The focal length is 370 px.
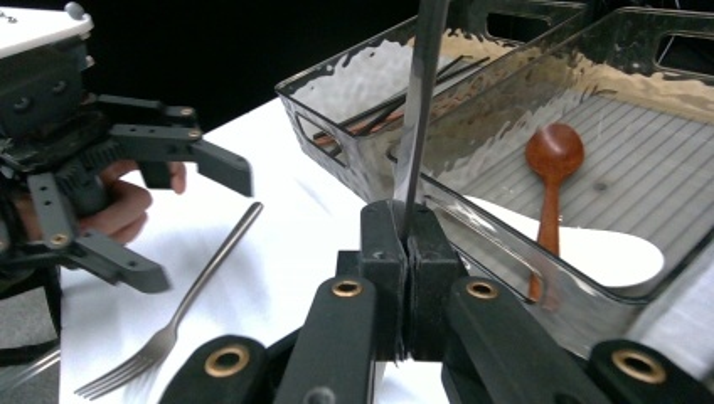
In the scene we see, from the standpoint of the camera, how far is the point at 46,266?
16.9 cm

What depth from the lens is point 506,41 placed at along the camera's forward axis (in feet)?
1.37

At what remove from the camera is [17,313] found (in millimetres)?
1338

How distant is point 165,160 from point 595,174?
0.991ft

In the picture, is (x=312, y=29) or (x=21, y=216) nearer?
(x=21, y=216)

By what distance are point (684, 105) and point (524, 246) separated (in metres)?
0.26

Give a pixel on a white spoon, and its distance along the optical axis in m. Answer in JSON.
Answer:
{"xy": [590, 253], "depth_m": 0.212}

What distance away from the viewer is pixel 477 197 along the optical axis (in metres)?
0.29

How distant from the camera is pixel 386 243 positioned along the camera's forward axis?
0.08 meters

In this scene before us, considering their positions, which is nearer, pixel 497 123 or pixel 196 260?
pixel 497 123

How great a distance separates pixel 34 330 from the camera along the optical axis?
1.25 metres

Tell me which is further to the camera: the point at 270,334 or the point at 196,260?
the point at 196,260

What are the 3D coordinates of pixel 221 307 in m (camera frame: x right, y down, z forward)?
(-0.102, 0.079, 0.274)

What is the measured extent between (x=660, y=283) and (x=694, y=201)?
15.7cm

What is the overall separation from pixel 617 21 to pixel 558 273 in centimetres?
27.8

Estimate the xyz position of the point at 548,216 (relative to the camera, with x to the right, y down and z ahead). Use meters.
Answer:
(0.123, 0.009, 0.235)

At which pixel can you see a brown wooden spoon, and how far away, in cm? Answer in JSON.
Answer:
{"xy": [553, 180], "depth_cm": 25.8}

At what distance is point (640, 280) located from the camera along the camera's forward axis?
0.19 m

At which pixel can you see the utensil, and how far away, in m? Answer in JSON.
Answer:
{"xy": [418, 108], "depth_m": 0.076}

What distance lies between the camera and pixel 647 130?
0.30m
